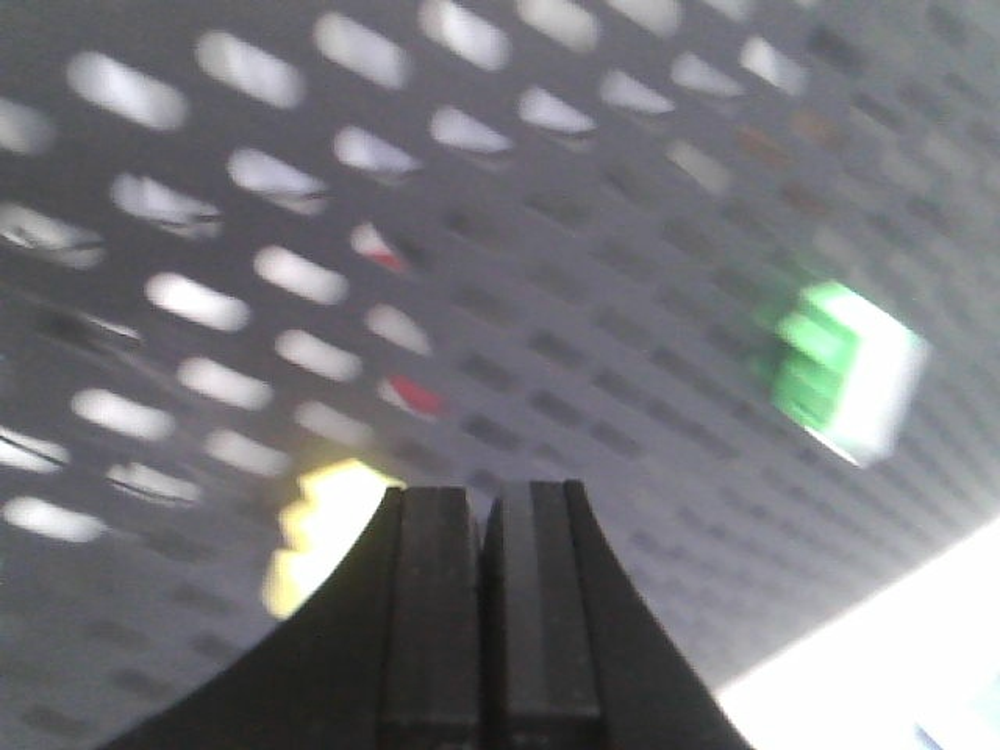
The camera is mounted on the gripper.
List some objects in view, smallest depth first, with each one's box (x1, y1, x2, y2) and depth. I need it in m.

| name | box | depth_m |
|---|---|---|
| gray perforated panel | [0, 0, 1000, 748] | 0.135 |
| red object | [364, 247, 406, 273] | 0.145 |
| yellow object | [262, 459, 402, 619] | 0.162 |
| red object | [388, 375, 444, 417] | 0.164 |
| green and white object | [772, 281, 930, 466] | 0.192 |

